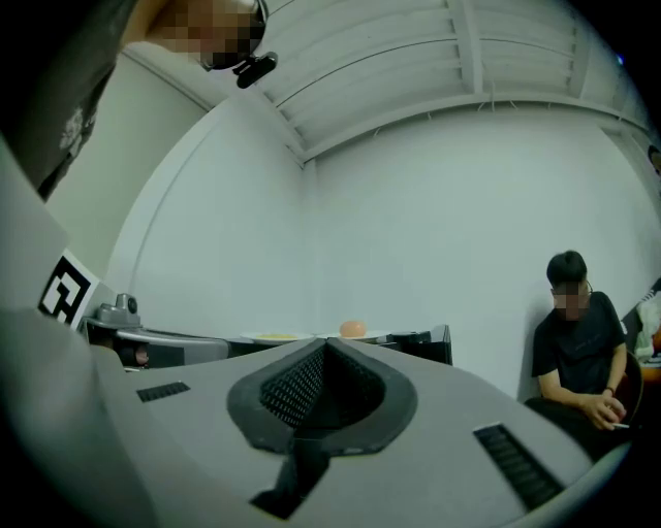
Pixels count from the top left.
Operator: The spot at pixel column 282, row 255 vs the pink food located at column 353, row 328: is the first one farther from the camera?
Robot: yes
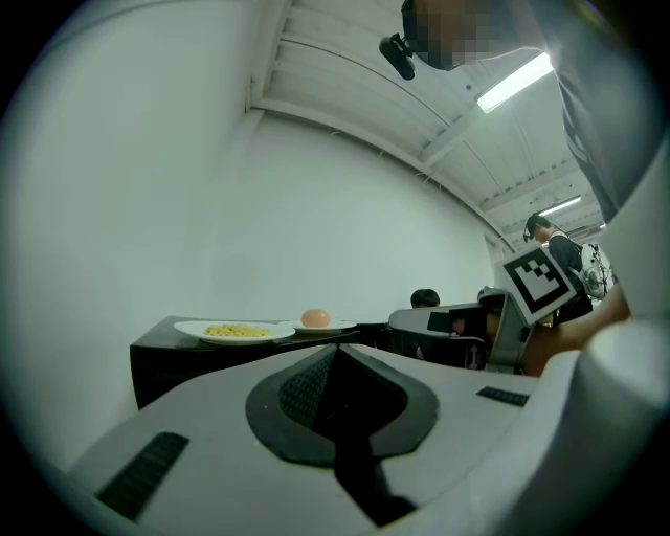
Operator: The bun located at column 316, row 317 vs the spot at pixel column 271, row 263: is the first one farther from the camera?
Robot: no
